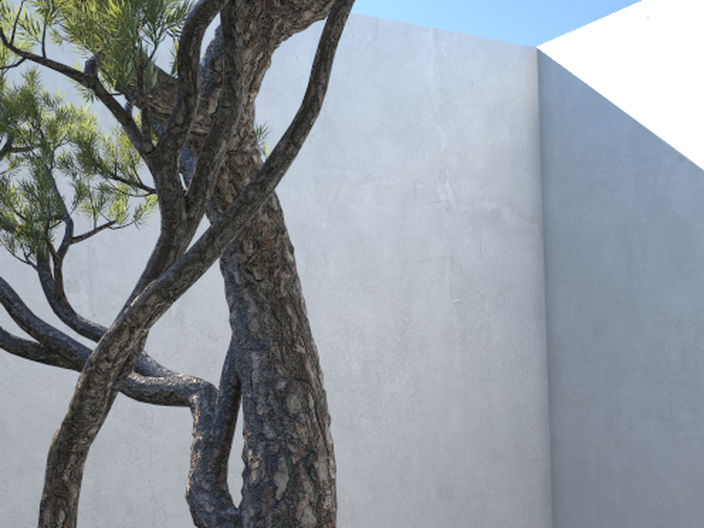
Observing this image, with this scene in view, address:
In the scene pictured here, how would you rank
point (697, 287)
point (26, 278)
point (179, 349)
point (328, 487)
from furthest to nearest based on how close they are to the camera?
point (697, 287) > point (179, 349) > point (26, 278) > point (328, 487)

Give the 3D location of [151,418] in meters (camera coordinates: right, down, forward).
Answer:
(-0.79, 0.60, 4.88)

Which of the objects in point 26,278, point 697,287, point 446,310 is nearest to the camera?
point 26,278

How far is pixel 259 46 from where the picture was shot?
73.2 inches

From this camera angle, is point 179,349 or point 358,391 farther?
point 358,391

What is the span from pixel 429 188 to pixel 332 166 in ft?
1.70

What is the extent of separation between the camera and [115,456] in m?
4.77

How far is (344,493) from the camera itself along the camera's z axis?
5313 millimetres

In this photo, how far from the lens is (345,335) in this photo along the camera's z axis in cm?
543

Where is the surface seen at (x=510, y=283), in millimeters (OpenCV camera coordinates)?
(740, 94, 5977)

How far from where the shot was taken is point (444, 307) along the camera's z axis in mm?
5747

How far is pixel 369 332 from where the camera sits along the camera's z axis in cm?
550

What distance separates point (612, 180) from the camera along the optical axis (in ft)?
18.9

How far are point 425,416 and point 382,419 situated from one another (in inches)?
9.0

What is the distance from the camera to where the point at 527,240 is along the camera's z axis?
6.07 meters

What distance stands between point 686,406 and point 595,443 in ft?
1.81

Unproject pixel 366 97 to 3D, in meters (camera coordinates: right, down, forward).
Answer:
(0.06, -0.73, 5.67)

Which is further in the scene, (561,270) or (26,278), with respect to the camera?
(561,270)

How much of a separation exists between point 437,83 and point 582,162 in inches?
30.0

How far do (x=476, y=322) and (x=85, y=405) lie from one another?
14.7 feet

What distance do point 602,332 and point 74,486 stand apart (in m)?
4.45

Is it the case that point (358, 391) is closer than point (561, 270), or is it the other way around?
point (358, 391)

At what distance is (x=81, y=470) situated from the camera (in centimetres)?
156
